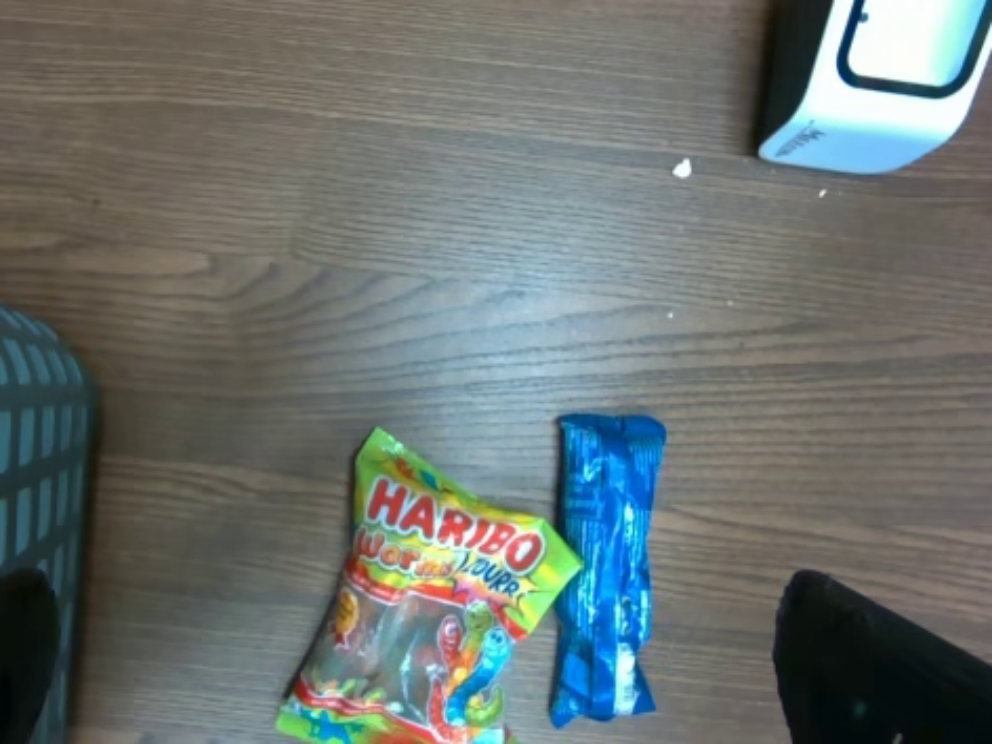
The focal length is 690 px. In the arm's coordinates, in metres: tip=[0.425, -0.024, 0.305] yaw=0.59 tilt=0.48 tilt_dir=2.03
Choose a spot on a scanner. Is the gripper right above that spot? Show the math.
Scanner: pixel (885, 72)
Going straight down, the gripper lands at: (370, 435)
Error right in the image ≈ 0.262 m
Error up in the image ≈ 0.194 m
Image right, in the arm's axes = (cos(yaw), sin(yaw)) = (cos(0.59), sin(0.59)) = (0.831, 0.556)
Image up, in the arm's axes = (-sin(yaw), cos(yaw)) = (-0.556, 0.831)
Move = error right × image right + error up × image up = 0.262 × (0.831, 0.556) + 0.194 × (-0.556, 0.831) = (0.110, 0.307) m
Target = tip + move = (0.425, -0.024) + (0.110, 0.307) = (0.535, 0.283) m
Length of the move = √(0.110² + 0.307²) = 0.326 m
Lined up (within 0.02 m)? 0.326 ≥ 0.02, so no
